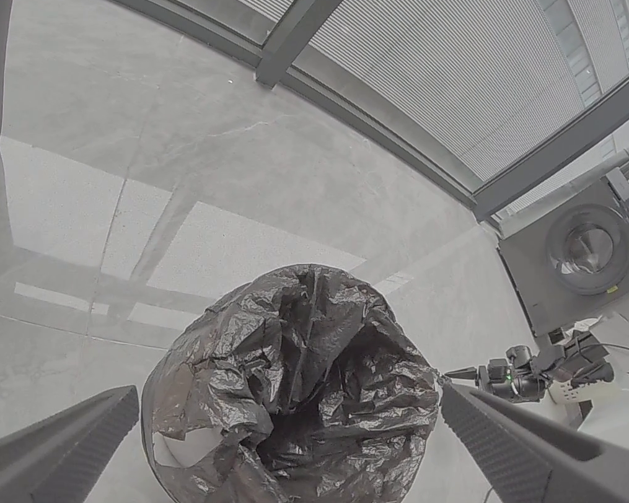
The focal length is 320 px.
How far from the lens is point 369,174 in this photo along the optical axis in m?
1.107

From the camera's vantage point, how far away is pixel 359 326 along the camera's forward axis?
0.305 meters

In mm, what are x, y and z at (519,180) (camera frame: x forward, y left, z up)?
(1588, -1132, 374)

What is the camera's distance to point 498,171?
168.5 centimetres

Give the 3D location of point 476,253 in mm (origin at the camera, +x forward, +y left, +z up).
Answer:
(1492, -794, -14)

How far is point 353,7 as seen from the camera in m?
0.883

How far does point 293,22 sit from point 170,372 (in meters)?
0.989

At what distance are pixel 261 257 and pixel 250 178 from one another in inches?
7.86

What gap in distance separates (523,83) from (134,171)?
5.053 ft

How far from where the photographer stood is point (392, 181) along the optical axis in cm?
121.7

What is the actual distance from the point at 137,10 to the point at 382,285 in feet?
3.509

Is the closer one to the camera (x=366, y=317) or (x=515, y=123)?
(x=366, y=317)

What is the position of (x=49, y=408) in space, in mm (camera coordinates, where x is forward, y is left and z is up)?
(274, 296, -185)

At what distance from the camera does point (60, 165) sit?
40.5 centimetres

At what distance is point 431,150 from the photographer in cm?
151.5

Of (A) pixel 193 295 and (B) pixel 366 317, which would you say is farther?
(A) pixel 193 295

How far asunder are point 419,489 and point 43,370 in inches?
27.53

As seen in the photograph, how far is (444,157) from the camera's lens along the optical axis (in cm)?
156.2

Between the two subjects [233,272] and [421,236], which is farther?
[421,236]

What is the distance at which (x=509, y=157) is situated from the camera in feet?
5.190

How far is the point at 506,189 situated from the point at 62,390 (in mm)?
1981

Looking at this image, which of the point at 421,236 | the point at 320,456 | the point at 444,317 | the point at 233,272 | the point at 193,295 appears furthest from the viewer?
the point at 421,236

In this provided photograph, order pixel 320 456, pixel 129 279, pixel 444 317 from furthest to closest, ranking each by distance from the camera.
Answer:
pixel 444 317 > pixel 129 279 > pixel 320 456
